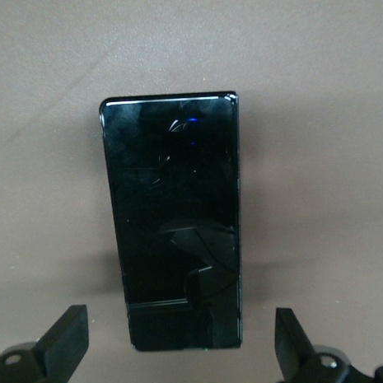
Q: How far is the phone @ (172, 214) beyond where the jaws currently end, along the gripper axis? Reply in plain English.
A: The gripper's remaining advance to be level with the phone @ (172, 214) is 0.5 in.
